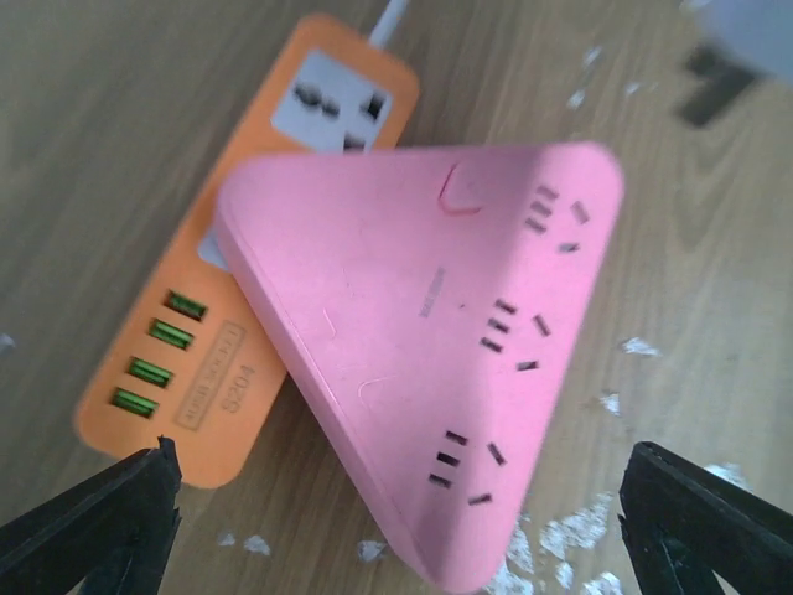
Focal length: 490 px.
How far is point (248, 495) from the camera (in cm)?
17.0
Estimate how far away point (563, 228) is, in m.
0.158
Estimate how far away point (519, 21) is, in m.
0.222
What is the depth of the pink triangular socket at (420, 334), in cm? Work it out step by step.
Actual size ≈ 10.2 cm
Opposite edges: (233, 273), (562, 380)
Size in the image = √((562 − 233)² + (380 − 273)²) = 346 px
Depth = focal length × actual size ÷ size in the image = 490 × 10.2 ÷ 346 = 14.4 cm
